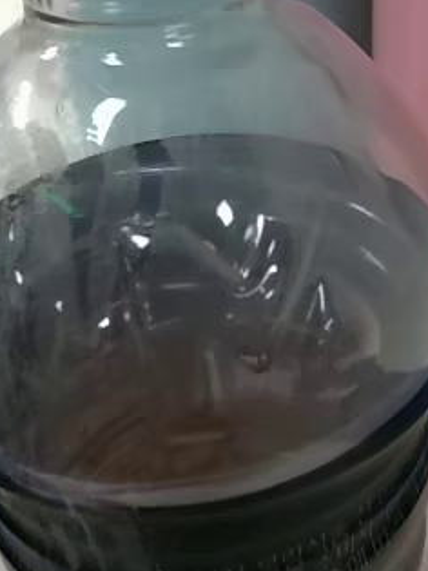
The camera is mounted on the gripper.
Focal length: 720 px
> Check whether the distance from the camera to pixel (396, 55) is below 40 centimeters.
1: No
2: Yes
2
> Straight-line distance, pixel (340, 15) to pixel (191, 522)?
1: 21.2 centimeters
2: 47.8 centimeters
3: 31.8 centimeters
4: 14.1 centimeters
1
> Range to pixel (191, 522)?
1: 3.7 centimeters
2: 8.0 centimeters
2
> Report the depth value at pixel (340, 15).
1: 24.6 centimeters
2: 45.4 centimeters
1
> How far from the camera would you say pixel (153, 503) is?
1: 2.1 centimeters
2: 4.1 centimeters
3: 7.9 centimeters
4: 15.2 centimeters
3
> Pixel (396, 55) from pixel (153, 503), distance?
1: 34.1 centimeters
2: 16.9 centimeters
2
